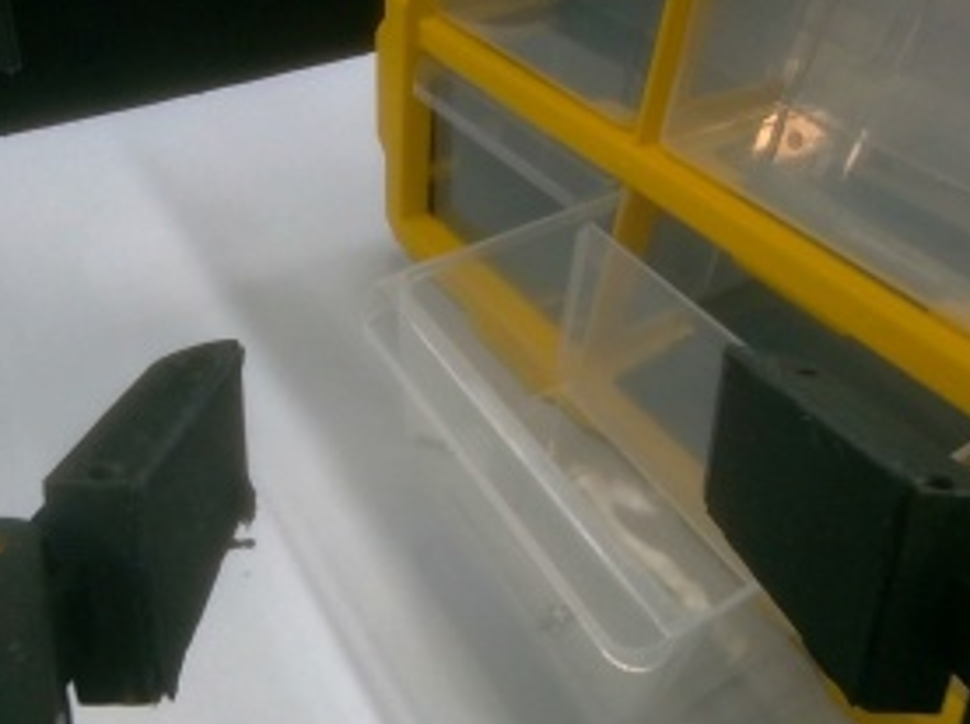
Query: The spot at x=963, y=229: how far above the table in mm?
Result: 142
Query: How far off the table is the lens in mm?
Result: 235
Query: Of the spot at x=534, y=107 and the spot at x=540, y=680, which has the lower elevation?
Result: spot at x=540, y=680
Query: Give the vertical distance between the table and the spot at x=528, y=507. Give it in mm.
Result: 97
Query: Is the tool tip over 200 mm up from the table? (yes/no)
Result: No.
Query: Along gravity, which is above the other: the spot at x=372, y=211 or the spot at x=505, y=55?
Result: spot at x=505, y=55
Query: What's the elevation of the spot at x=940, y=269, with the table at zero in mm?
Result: 131
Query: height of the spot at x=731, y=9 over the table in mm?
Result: 163
